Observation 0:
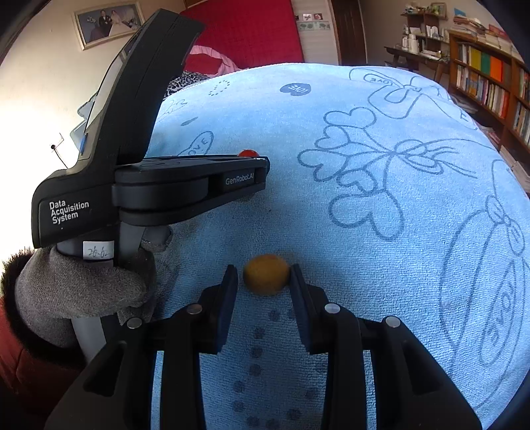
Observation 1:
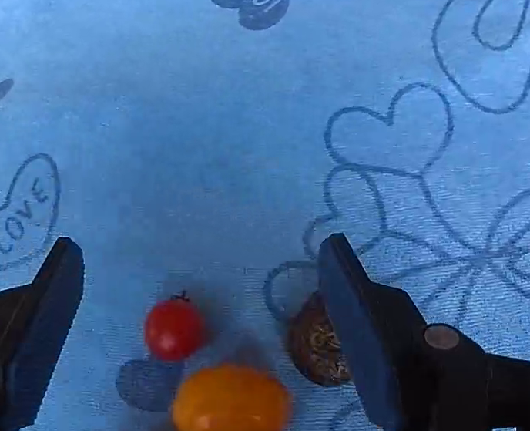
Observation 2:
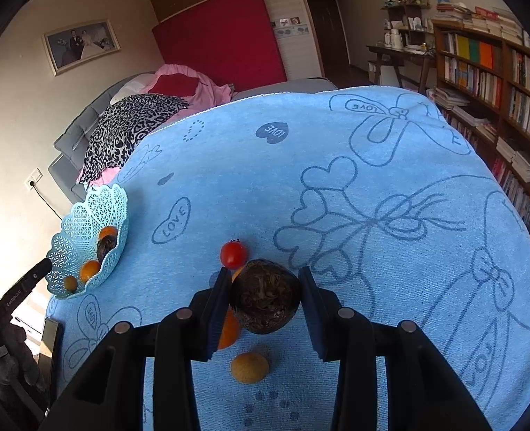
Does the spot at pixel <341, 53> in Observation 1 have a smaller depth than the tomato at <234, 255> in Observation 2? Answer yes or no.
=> No
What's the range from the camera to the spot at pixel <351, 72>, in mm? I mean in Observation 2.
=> Roughly 3398mm
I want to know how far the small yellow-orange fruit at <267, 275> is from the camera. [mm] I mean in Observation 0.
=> Roughly 112mm
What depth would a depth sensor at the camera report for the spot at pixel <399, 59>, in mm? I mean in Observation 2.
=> Roughly 1843mm
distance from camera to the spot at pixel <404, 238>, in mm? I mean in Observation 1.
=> Roughly 223mm
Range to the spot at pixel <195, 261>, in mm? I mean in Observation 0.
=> Roughly 150mm
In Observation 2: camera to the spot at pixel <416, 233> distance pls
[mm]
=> Roughly 176mm
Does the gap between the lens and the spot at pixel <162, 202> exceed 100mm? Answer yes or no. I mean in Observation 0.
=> No
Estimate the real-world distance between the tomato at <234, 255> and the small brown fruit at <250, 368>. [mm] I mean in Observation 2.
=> Roughly 105mm
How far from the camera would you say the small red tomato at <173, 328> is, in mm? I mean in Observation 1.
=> Roughly 194mm
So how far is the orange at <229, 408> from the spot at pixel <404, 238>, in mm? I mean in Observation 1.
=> Roughly 114mm
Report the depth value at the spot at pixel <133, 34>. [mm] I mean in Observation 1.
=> Roughly 327mm
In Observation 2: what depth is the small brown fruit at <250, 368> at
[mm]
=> Roughly 125mm
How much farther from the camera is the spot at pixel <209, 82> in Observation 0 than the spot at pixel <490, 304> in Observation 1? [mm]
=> 262mm
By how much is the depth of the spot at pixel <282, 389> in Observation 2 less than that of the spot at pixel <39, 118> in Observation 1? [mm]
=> 168mm
